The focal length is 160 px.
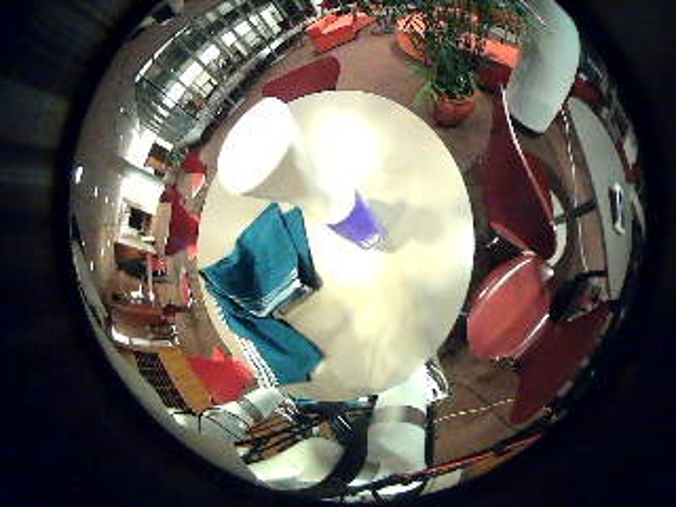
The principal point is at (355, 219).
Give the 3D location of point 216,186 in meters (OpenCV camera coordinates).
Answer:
(-0.614, -0.100, 0.527)

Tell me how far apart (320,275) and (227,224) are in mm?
394

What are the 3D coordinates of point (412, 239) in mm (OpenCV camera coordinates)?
(92, 51, 270)

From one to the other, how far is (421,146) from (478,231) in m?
0.847

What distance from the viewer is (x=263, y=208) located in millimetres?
394

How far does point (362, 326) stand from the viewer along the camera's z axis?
0.814ft

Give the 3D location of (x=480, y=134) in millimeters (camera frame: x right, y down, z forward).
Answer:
(1008, -639, 1051)

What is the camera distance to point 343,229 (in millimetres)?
161

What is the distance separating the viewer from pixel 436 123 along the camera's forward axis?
118.2 centimetres

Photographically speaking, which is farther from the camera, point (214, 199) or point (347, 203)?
point (214, 199)

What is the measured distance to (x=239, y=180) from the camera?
0.064 meters

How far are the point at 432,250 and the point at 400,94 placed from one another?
1813mm

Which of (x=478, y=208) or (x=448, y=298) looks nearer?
(x=448, y=298)

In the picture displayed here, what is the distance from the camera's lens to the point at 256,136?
0.218ft

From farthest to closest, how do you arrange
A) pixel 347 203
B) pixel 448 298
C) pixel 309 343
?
pixel 309 343
pixel 448 298
pixel 347 203

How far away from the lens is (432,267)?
0.811ft

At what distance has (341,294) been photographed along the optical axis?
27.6cm

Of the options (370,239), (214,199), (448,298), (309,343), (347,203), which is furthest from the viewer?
(214,199)

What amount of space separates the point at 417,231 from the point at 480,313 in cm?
59.2

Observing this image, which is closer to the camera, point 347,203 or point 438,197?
point 347,203

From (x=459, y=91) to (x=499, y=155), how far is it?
819 millimetres

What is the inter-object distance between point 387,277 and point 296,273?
0.534ft

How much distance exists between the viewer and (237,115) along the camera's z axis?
7.802ft
